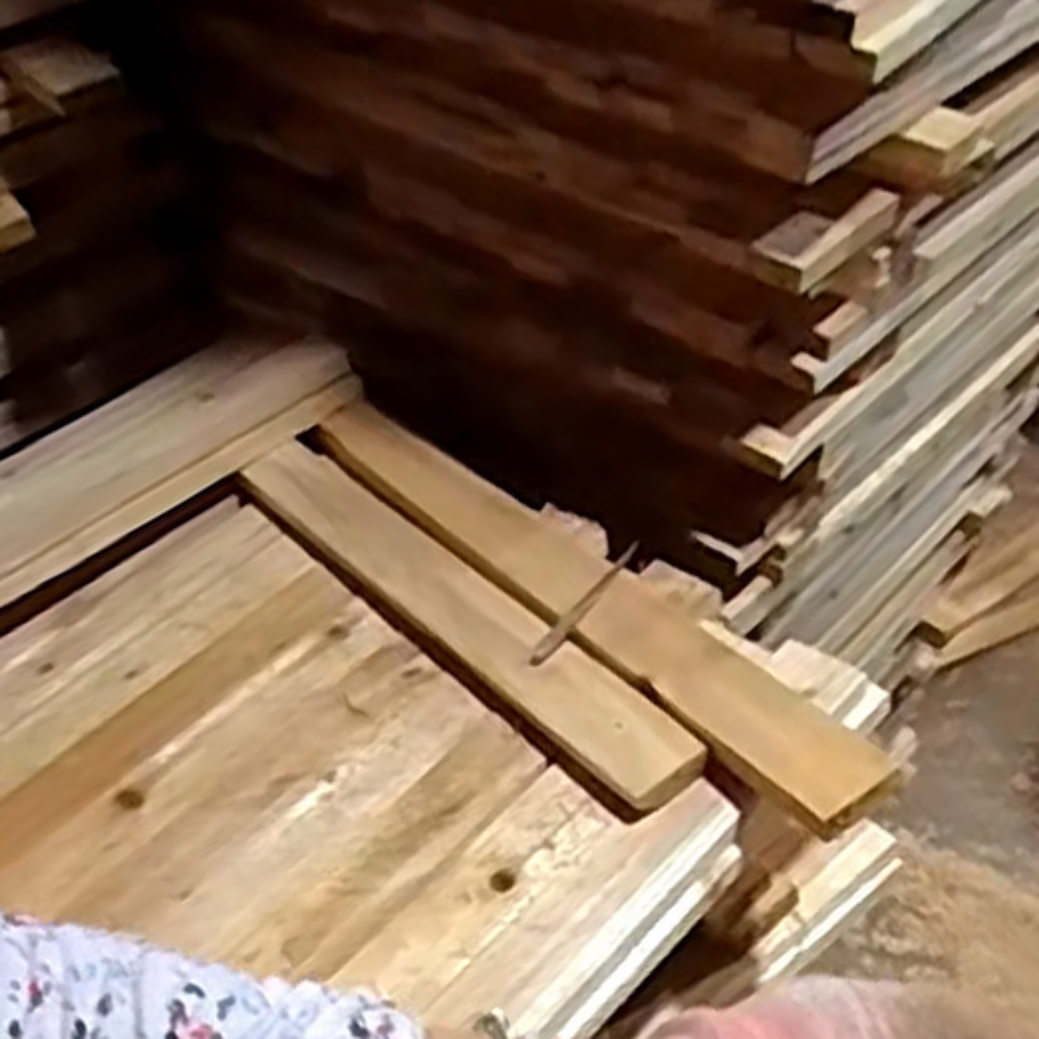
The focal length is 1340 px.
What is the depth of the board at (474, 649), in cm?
67.7
